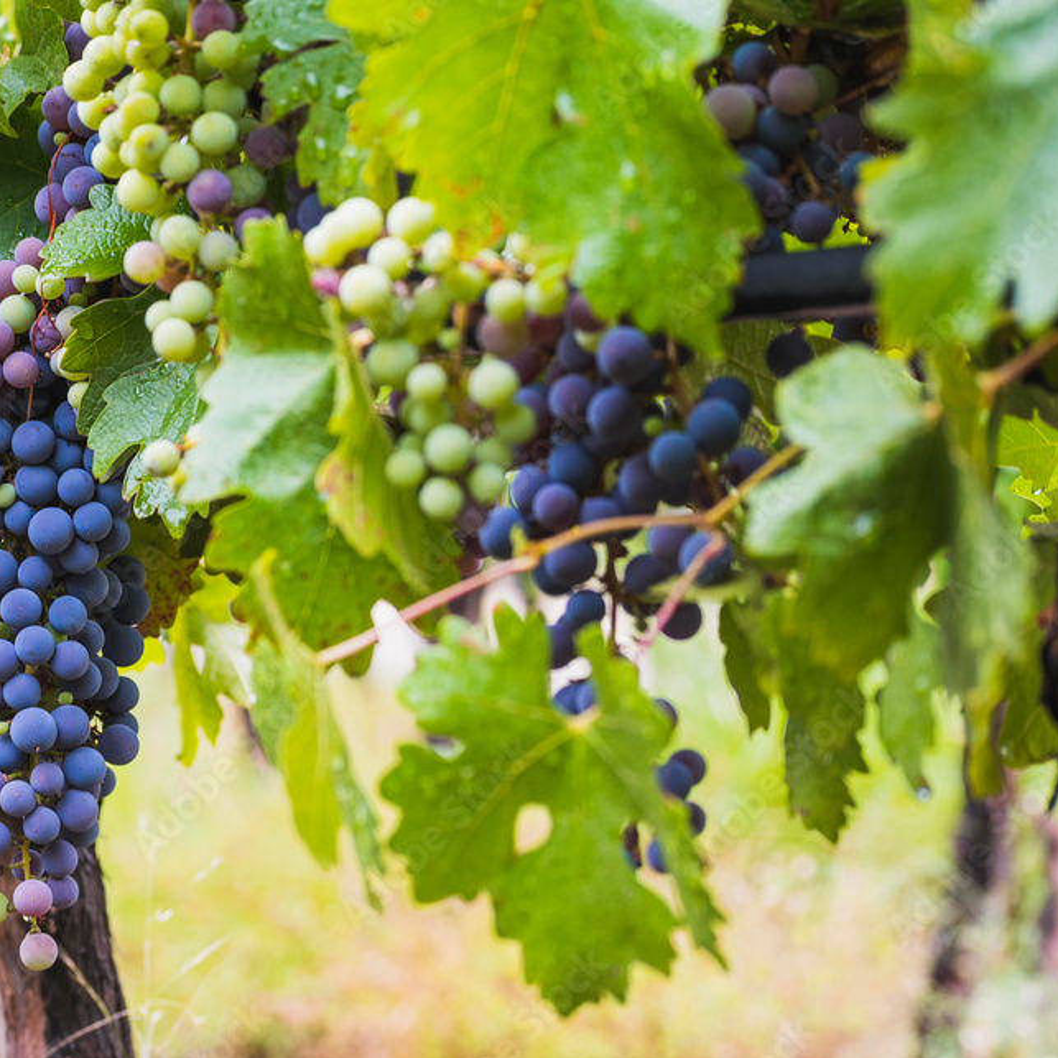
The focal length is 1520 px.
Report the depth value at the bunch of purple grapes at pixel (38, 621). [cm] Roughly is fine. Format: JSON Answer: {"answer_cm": 48}
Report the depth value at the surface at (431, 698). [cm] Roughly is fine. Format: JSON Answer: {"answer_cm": 35}
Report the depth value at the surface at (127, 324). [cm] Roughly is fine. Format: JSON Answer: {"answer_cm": 47}
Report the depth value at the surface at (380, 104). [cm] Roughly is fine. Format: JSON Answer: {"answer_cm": 35}
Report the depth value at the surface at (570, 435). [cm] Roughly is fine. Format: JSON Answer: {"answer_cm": 38}
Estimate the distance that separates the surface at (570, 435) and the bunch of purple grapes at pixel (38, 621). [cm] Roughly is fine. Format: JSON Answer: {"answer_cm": 19}
